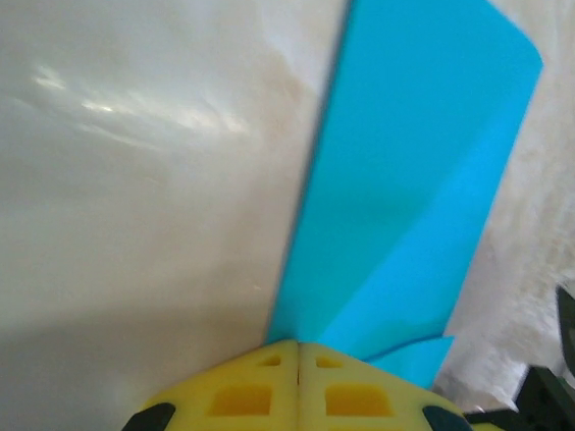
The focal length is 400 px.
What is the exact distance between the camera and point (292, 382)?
72mm

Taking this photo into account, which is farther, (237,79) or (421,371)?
(421,371)

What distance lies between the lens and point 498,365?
0.26 metres

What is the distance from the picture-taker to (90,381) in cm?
6.2

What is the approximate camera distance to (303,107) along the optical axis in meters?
0.07

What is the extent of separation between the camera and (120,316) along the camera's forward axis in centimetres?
6.2

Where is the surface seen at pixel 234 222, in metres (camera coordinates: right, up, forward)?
(-0.009, -0.001, 0.072)

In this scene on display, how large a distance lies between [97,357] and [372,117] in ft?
0.23

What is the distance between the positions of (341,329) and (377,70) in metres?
0.07

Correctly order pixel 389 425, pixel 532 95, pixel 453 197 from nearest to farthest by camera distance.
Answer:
pixel 389 425 < pixel 453 197 < pixel 532 95

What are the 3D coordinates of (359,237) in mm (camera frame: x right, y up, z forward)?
(18, -6, 99)

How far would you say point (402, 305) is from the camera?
5.02 inches

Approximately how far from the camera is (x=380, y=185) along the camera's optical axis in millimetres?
98

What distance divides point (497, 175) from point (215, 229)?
0.411ft

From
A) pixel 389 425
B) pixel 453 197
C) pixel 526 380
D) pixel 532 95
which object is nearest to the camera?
pixel 389 425

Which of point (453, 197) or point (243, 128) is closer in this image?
point (243, 128)

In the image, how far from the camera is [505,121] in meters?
0.14

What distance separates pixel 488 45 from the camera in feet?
0.38

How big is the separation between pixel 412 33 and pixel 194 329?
78 millimetres

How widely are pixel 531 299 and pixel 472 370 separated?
3.52 inches

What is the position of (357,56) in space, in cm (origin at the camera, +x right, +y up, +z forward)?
(1.4, 3.2, 7.9)

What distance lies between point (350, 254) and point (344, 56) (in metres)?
0.04

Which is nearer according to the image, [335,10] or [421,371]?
[335,10]
